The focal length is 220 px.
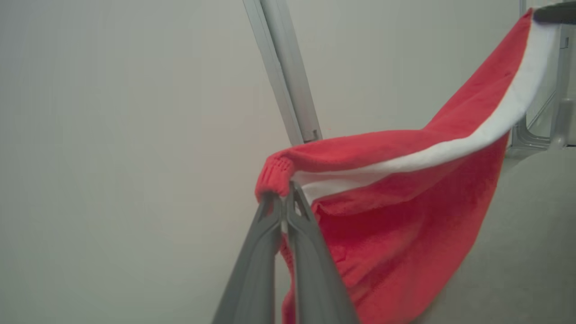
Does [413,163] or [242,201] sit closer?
[413,163]

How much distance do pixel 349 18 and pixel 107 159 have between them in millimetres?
492

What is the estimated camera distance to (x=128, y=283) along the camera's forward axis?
11.95 inches

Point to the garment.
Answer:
[405, 212]

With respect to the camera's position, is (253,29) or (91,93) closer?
(91,93)

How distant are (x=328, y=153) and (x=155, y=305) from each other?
36.7 cm

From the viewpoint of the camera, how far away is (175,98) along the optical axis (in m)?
0.309

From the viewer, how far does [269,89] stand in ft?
1.262

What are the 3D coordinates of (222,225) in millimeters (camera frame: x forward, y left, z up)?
(362, 106, -87)

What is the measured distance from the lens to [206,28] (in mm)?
317

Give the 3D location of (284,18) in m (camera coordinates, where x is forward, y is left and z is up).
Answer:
(0.380, 0.004, 0.269)

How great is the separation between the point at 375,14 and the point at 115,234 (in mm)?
628

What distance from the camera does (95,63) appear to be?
260 millimetres

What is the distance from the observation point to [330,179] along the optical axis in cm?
12.3

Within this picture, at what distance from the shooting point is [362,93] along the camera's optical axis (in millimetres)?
487

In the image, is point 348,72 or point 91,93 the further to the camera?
point 348,72

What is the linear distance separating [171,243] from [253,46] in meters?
0.335

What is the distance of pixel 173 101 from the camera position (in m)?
0.308
